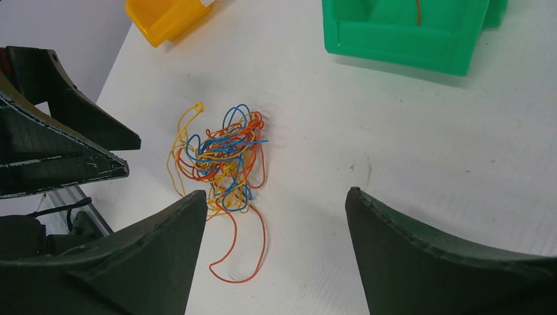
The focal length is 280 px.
the point at [208, 126] vs the point at [188, 35] nearer - The point at [208, 126]
depth to the point at [316, 160] - 0.274 m
range offset the point at [85, 239] behind the point at [438, 281] - 0.389 m
the point at [379, 117] camera depth - 0.250 m
true distance the point at [438, 281] to the point at [316, 160] - 0.211 m
the point at [276, 27] depth - 0.352 m
